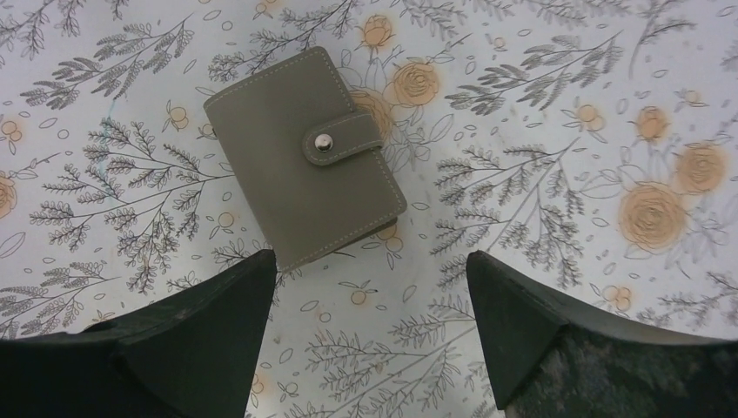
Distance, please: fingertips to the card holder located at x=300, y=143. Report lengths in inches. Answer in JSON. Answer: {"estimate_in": 3.4}
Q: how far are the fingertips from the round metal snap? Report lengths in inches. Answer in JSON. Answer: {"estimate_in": 3.1}
